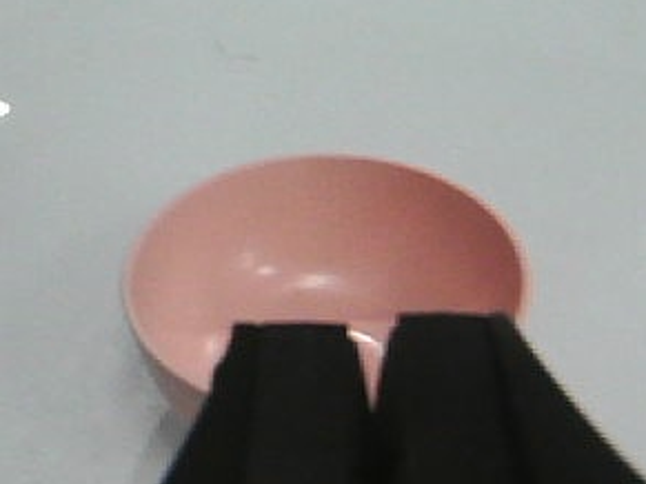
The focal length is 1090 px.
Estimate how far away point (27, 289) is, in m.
0.43
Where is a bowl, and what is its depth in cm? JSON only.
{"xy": [349, 240], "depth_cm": 41.8}
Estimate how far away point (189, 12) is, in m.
0.65
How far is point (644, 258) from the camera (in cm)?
46.1
